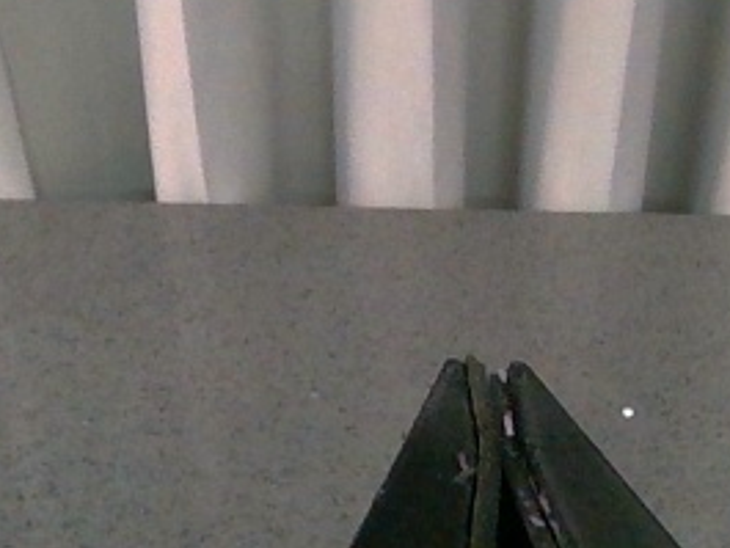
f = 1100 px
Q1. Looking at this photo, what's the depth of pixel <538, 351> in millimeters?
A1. It's roughly 542 millimeters from the lens.

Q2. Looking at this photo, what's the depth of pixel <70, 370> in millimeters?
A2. It's roughly 530 millimeters from the lens.

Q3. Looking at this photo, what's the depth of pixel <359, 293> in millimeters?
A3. It's roughly 583 millimeters from the lens.

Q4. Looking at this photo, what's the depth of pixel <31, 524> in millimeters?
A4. It's roughly 452 millimeters from the lens.

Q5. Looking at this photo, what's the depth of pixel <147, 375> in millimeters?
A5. It's roughly 527 millimeters from the lens.

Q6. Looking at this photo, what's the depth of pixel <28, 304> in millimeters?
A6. It's roughly 575 millimeters from the lens.

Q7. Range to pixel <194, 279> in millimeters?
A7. Pixel <194, 279> sits about 593 millimeters away.

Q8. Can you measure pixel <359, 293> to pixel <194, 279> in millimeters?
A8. roughly 89 millimeters

